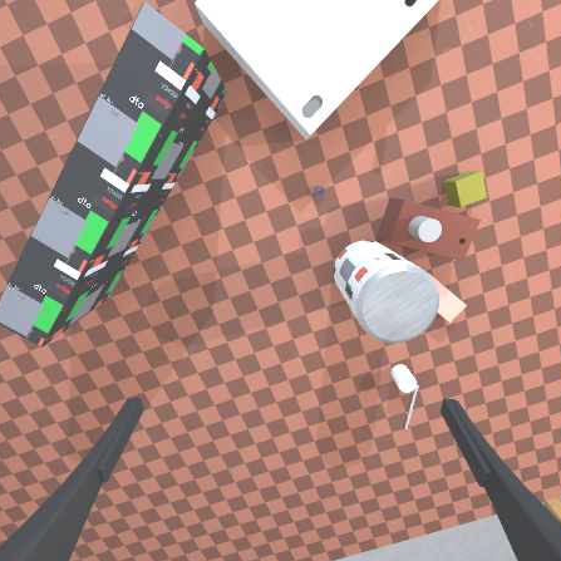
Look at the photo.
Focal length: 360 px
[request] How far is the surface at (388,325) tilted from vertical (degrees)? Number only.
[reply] 90
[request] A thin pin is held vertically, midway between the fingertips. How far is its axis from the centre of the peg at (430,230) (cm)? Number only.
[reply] 13.5
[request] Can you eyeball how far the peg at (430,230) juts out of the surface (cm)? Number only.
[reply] 2.4
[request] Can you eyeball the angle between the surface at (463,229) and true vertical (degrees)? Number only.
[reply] 90
